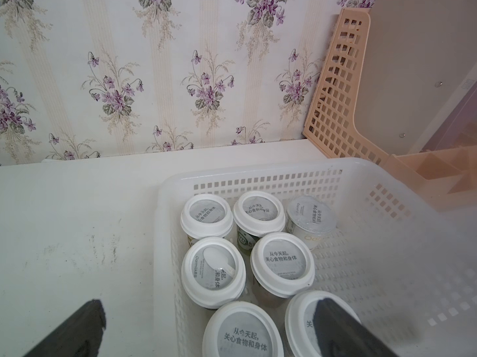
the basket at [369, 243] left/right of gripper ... Right.
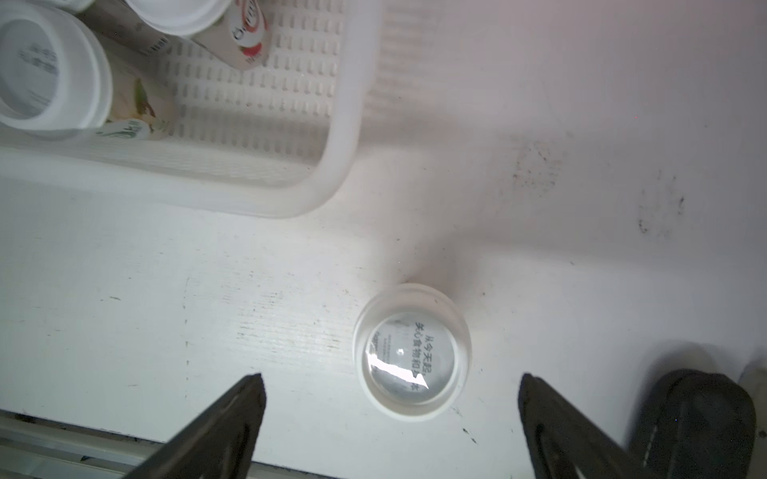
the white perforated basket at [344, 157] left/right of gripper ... Left.
